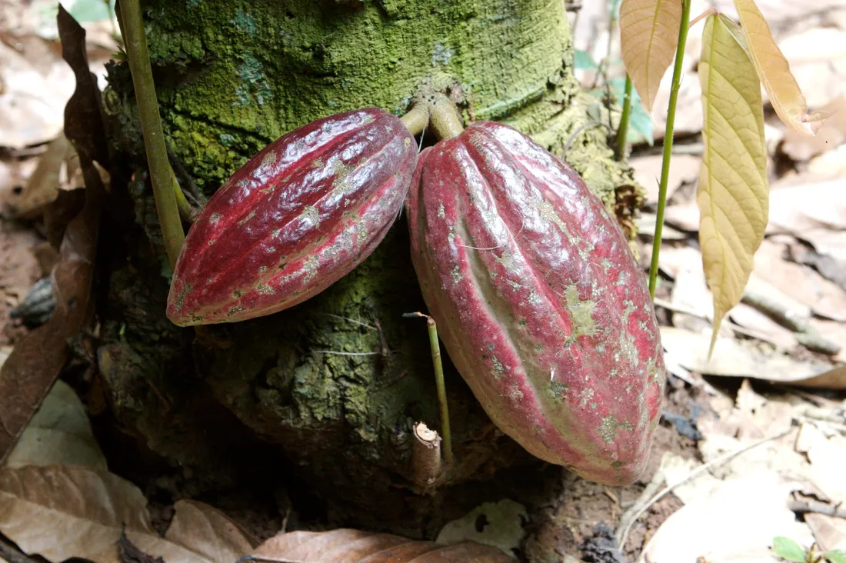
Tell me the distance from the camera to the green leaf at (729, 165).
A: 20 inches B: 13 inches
A
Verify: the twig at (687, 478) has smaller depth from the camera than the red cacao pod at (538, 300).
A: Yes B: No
B
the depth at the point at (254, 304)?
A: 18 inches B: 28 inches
A
